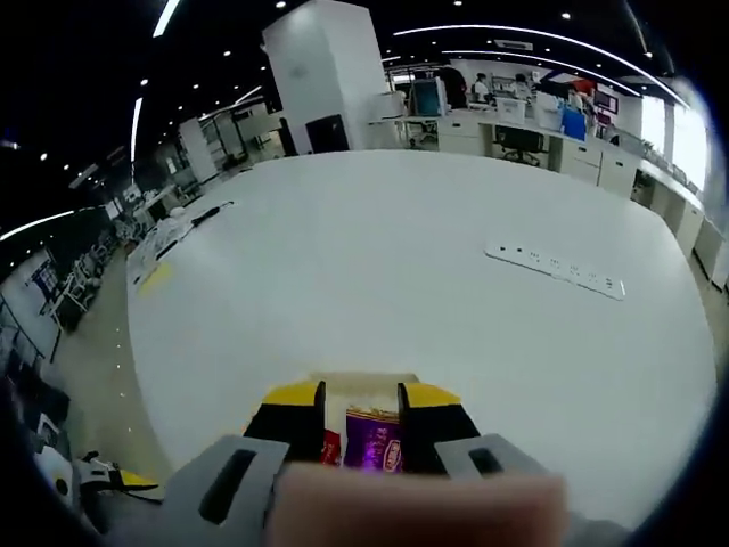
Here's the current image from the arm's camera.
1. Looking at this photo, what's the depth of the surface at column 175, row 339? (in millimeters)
Approximately 361 mm.
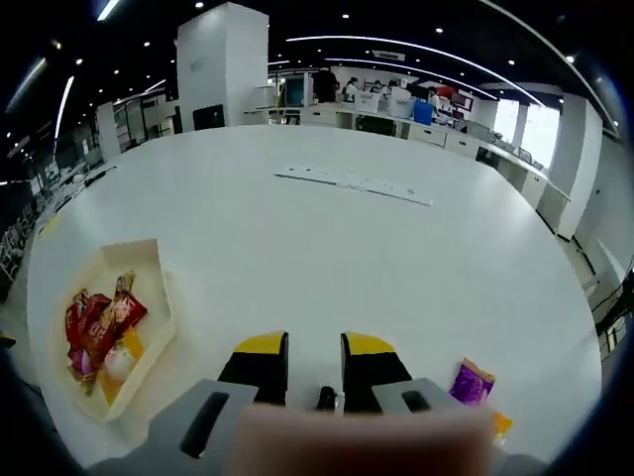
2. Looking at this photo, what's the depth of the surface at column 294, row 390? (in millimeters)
Approximately 116 mm.
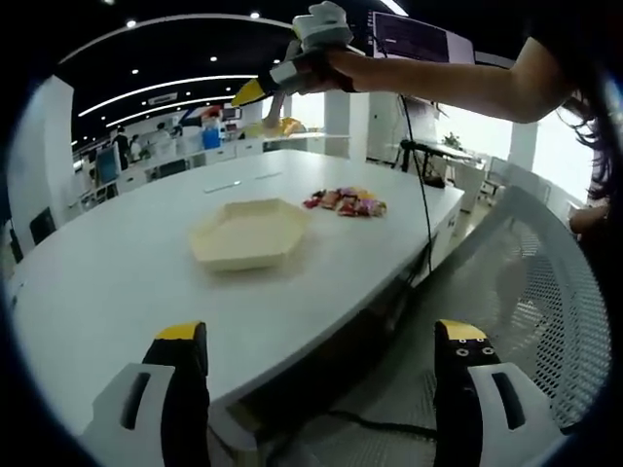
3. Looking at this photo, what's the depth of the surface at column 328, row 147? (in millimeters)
Approximately 4269 mm.
